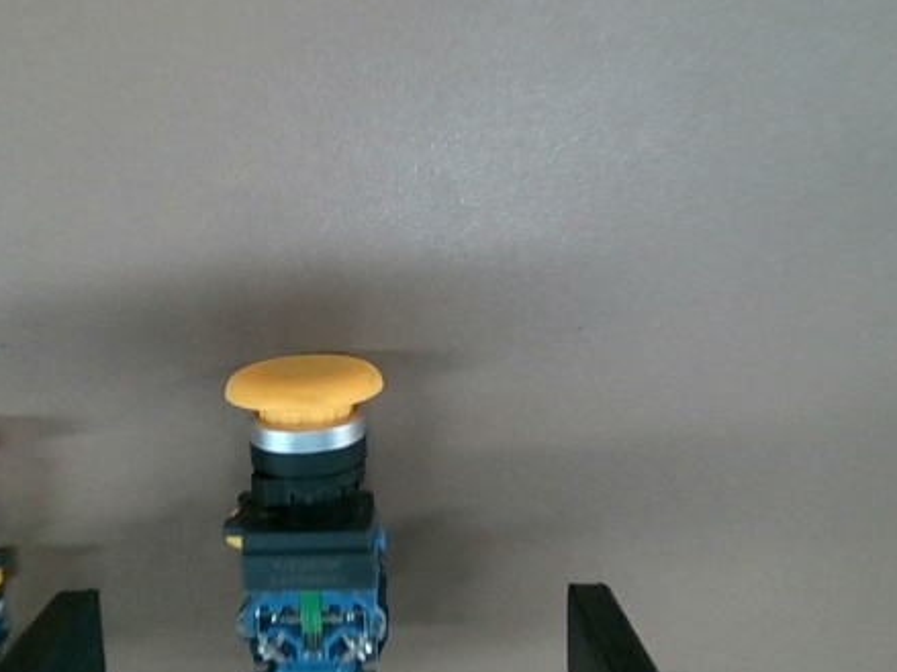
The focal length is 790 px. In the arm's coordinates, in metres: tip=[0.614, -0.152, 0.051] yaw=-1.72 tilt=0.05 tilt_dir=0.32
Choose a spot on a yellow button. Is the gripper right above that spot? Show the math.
Yellow button: pixel (297, 391)
Going straight down, the gripper lands at: (344, 547)
Error right in the picture ≈ -0.012 m
Error up in the picture ≈ 0.039 m
Picture right, in the arm's axes = (cos(yaw), sin(yaw)) = (cos(-1.72), sin(-1.72)) = (-0.149, -0.989)
Picture up, in the arm's axes = (-sin(yaw), cos(yaw)) = (0.989, -0.149)
Move = error right * picture right + error up * picture up = -0.012 * (-0.149, -0.989) + 0.039 * (0.989, -0.149) = (0.040, 0.006) m
New position = tip + move = (0.614, -0.152) + (0.040, 0.006) = (0.654, -0.146) m
Distance to move = sqrt(0.040^2 + 0.006^2) = 0.040 m
Lined up (within 0.02 m)? 0.040 >= 0.02, so no
